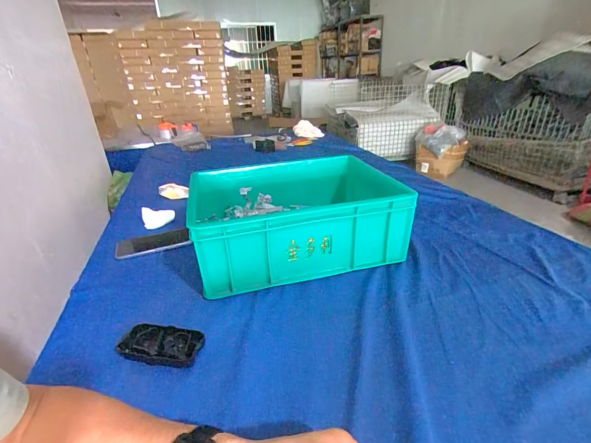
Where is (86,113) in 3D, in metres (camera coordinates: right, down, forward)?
(-0.959, -0.496, 1.426)

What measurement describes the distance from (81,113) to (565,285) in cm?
174.9

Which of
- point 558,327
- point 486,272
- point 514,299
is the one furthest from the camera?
point 486,272

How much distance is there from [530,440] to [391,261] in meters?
0.328

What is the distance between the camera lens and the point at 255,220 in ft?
1.609

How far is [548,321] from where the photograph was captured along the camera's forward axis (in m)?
0.465

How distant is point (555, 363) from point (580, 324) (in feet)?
0.359

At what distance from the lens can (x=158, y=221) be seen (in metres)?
0.808

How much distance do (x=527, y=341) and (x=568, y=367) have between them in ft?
0.160

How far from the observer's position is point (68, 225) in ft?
3.630

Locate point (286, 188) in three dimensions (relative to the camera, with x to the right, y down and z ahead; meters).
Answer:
(-0.024, -0.085, 0.799)

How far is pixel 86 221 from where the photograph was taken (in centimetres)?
118.4

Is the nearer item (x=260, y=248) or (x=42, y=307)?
(x=260, y=248)

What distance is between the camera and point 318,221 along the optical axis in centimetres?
52.9

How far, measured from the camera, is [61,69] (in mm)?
1213

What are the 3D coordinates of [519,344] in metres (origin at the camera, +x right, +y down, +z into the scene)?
(0.309, 0.170, 0.428)

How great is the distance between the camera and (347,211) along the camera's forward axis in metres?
0.534

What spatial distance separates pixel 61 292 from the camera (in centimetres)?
93.8

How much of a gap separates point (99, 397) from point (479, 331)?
0.487 metres

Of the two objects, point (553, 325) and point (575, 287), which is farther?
point (575, 287)

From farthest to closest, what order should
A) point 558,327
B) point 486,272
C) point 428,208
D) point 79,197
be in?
point 79,197 > point 428,208 > point 486,272 > point 558,327
